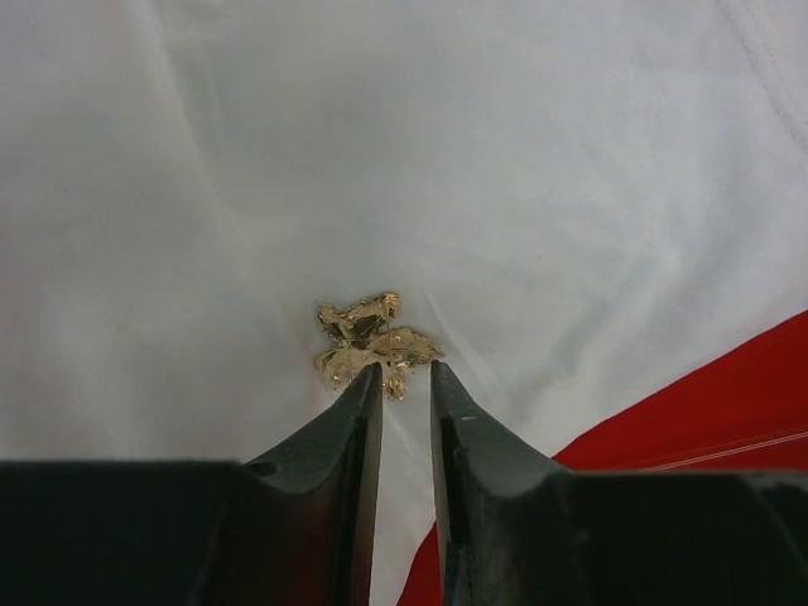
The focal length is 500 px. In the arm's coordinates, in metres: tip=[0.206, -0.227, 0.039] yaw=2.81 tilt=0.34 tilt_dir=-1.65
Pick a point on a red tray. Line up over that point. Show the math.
Red tray: pixel (707, 417)
Where the gripper would land: (410, 337)
Error right in the image: about 0.111 m
Error up in the image: about -0.039 m
Image right, in the arm's axes = (cos(yaw), sin(yaw)) = (cos(2.81), sin(2.81)) = (-0.946, 0.326)
Image up, in the arm's axes = (-sin(yaw), cos(yaw)) = (-0.326, -0.946)
Move = error right * image right + error up * image up = 0.111 * (-0.946, 0.326) + (-0.039) * (-0.326, -0.946) = (-0.092, 0.073) m
Goal = tip + move = (0.206, -0.227) + (-0.092, 0.073) = (0.114, -0.154) m
Distance to move = sqrt((-0.092)^2 + 0.073^2) = 0.117 m
Lined up before moving (within 0.02 m)? 0.117 >= 0.02, so no
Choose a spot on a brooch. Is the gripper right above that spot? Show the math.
Brooch: pixel (375, 342)
Where the gripper would land: (410, 337)
Error right in the image: about -0.011 m
Error up in the image: about -0.003 m
Image right, in the arm's axes = (cos(yaw), sin(yaw)) = (cos(2.81), sin(2.81)) = (-0.946, 0.326)
Image up, in the arm's axes = (-sin(yaw), cos(yaw)) = (-0.326, -0.946)
Move = error right * image right + error up * image up = -0.011 * (-0.946, 0.326) + (-0.003) * (-0.326, -0.946) = (0.011, -0.001) m
Goal = tip + move = (0.206, -0.227) + (0.011, -0.001) = (0.217, -0.228) m
Distance to move = sqrt(0.011^2 + (-0.001)^2) = 0.011 m
Lined up (within 0.02 m)? 0.011 < 0.02, so yes
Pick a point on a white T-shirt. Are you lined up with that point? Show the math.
White T-shirt: pixel (529, 152)
Where the gripper would land: (410, 337)
Error right in the image: about 0.033 m
Error up in the image: about 0.059 m
Image right, in the arm's axes = (cos(yaw), sin(yaw)) = (cos(2.81), sin(2.81)) = (-0.946, 0.326)
Image up, in the arm's axes = (-sin(yaw), cos(yaw)) = (-0.326, -0.946)
Move = error right * image right + error up * image up = 0.033 * (-0.946, 0.326) + 0.059 * (-0.326, -0.946) = (-0.050, -0.045) m
Goal = tip + move = (0.206, -0.227) + (-0.050, -0.045) = (0.156, -0.272) m
Distance to move = sqrt((-0.050)^2 + (-0.045)^2) = 0.067 m
Lined up (within 0.02 m)? 0.067 >= 0.02, so no
